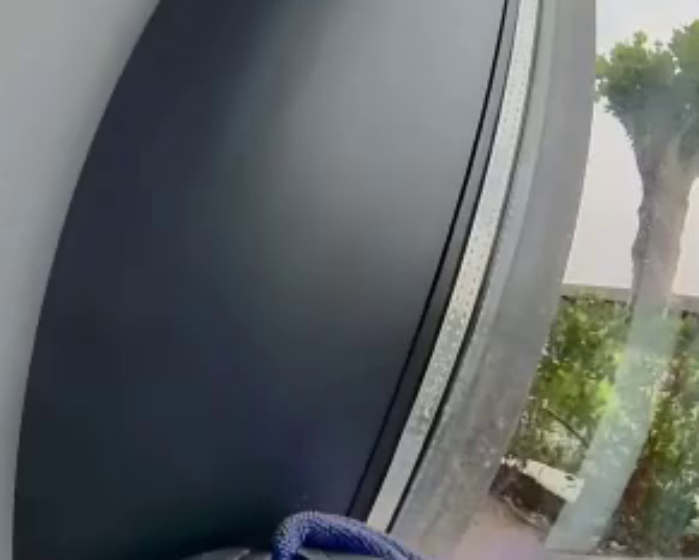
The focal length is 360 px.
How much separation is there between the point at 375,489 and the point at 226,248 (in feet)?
0.33

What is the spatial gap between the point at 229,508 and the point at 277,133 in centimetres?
11.9

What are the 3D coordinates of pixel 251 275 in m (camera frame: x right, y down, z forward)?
(-0.028, -0.002, 0.102)

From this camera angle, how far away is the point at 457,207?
0.13 m

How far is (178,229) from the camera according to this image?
0.307 ft

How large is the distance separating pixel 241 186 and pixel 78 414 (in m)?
0.08

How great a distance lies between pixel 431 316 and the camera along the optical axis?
12.8 centimetres

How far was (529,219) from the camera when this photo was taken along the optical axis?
0.15 m

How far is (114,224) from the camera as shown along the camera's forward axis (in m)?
0.09

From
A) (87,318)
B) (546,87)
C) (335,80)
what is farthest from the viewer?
(546,87)

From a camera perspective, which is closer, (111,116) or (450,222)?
(111,116)

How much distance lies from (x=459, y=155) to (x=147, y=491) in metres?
0.16

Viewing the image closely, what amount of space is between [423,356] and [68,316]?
0.11 m

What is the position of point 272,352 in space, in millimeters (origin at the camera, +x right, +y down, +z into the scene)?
(-23, 21, 105)

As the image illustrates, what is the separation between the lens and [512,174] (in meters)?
0.15

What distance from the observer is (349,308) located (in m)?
0.12

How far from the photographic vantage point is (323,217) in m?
0.11

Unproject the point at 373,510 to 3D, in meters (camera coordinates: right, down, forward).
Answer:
(0.012, 0.086, 0.119)

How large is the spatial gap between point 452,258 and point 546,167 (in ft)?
0.21

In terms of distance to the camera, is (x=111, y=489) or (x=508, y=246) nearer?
(x=111, y=489)

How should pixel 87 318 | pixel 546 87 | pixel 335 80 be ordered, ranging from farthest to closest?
pixel 546 87 → pixel 335 80 → pixel 87 318

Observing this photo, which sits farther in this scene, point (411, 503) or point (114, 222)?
point (411, 503)

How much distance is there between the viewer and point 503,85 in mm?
144
